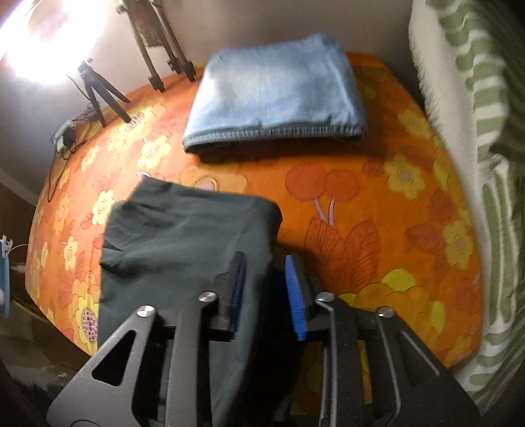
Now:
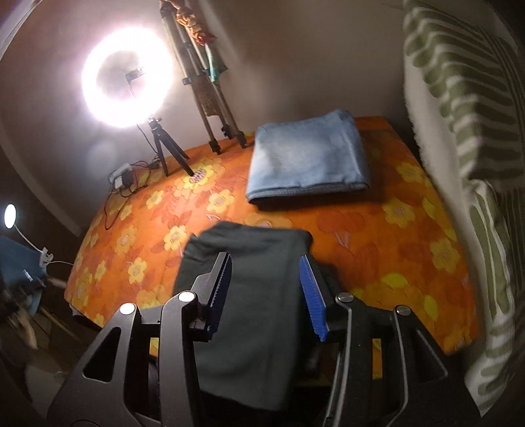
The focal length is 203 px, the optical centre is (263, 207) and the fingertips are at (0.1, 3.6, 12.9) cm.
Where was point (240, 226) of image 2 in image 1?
[172, 186]
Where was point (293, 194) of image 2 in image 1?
[250, 138]
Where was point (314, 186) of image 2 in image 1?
[283, 127]
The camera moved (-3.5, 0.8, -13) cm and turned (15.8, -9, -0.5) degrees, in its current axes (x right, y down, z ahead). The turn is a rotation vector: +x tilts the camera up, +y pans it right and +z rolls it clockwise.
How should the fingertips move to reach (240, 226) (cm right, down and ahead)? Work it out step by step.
In image 1: (172, 186)
Lens distortion: too large to triangulate
Depth by eye ≈ 36.5 cm
Right of the camera = (x − centre x) × depth / focal length = (240 − 263) × 36.5 / 203 = -4.1 cm
Down from the camera = (y − centre y) × depth / focal length = (226 − 207) × 36.5 / 203 = 3.4 cm
Offset = (right, down, depth) − fingertips = (-4.1, 3.4, 36.5) − (0.1, 3.6, 12.9) = (-4.2, -0.2, 23.6) cm
Is that point where the fingertips would close? no
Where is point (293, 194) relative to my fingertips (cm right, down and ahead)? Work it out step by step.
In image 1: (250, 138)
Lens distortion: too large to triangulate
Depth by eye ≈ 37.8 cm
Right of the camera ≈ 5.8 cm
Down from the camera ≈ -2.5 cm
Offset = (right, down, depth) − fingertips = (5.8, -2.5, 37.8) − (0.1, 3.6, 12.9) = (5.7, -6.1, 24.9) cm
Is that point where the fingertips would close? no
